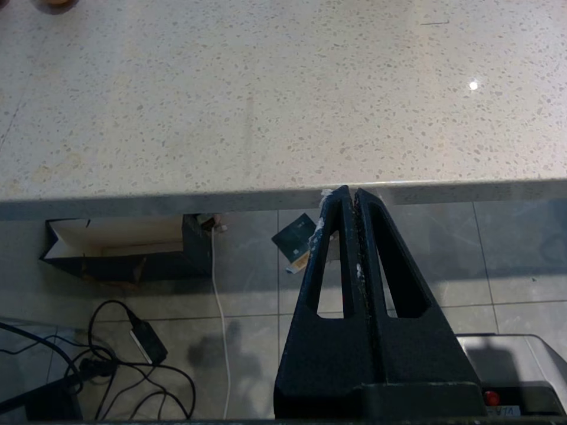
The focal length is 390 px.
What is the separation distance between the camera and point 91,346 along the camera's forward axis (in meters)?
1.144

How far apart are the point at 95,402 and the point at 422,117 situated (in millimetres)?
1184

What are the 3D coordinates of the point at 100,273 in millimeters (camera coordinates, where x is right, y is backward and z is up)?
(-483, -1055, -164)

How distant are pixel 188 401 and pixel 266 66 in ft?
3.292

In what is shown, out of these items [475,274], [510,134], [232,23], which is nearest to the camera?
[510,134]

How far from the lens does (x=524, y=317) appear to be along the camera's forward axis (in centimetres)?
100.5

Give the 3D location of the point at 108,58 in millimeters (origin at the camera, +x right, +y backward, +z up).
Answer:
(-142, -327, 127)

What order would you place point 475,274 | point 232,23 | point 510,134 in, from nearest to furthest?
point 510,134, point 232,23, point 475,274

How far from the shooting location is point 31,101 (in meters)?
0.319

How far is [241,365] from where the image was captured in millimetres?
1065

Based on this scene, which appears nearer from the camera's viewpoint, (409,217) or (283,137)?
(283,137)

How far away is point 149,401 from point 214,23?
41.29 inches

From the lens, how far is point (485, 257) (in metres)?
1.085

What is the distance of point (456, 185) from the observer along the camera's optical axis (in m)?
0.266

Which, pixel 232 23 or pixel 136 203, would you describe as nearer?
pixel 136 203

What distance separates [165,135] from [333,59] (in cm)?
14.7

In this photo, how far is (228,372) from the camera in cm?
106.4

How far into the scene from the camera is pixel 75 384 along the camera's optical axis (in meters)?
1.085

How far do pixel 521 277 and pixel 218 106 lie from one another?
3.576 ft

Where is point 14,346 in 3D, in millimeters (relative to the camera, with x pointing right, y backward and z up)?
(-619, -926, -310)

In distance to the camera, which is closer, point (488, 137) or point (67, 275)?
point (488, 137)

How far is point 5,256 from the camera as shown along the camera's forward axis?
913 millimetres

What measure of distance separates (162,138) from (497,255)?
108.9 cm
